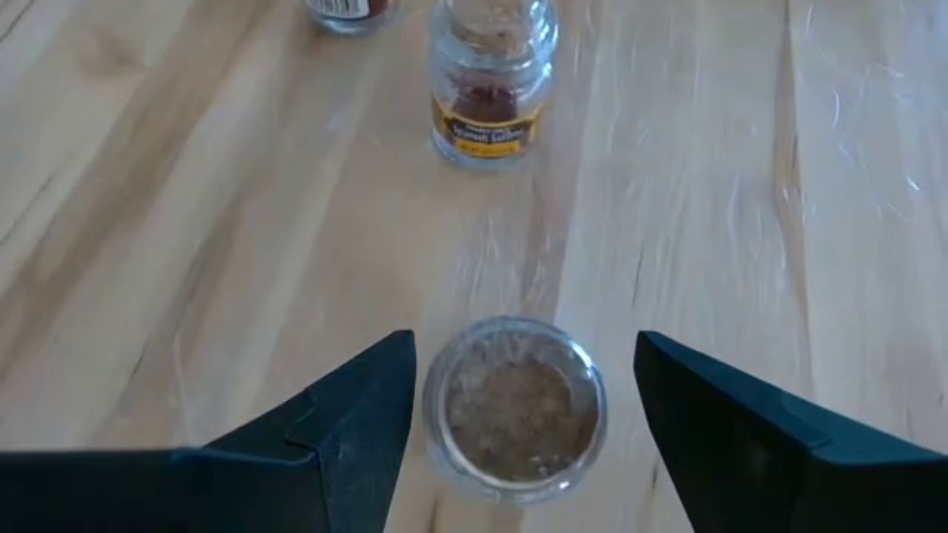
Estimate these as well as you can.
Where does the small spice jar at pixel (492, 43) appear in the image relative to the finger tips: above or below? The small spice jar at pixel (492, 43) appears above the finger tips in the image.
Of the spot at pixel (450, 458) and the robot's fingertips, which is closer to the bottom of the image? The spot at pixel (450, 458) is closer to the bottom edge than the robot's fingertips.
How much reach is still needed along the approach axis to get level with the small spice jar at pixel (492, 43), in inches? I'd say 2.1 inches.
